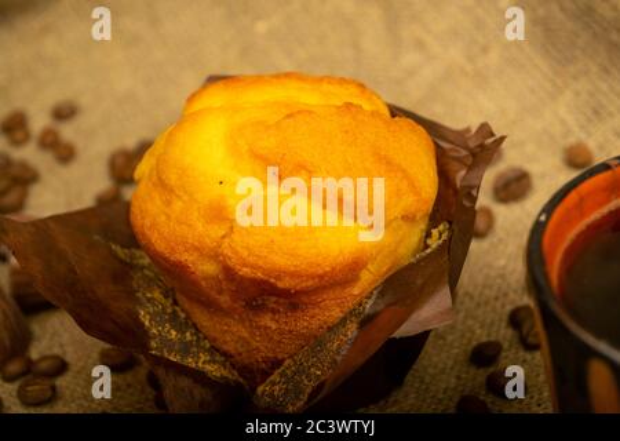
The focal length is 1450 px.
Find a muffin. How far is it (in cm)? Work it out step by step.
Pixel: (280, 252)
Edge pixels: (178, 296), (401, 117)
Apparent size = sqrt((401 - 178)^2 + (296 - 117)^2) = 286 px
Actual size: about 6.8 cm
Distance from the camera = focal length * actual size / apparent size = 1450 * 6.8 / 286 = 34.5 cm
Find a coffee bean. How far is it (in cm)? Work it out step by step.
Pixel: (511, 185)
Edge pixels: (495, 195), (528, 174)
Apparent size = sqrt((528 - 495)^2 + (195 - 174)^2) = 39 px
Actual size: about 1.1 cm
Distance from the camera = focal length * actual size / apparent size = 1450 * 1.1 / 39 = 40.9 cm
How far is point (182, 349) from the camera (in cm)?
35.3
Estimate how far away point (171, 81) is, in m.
0.480
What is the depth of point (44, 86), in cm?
49.1
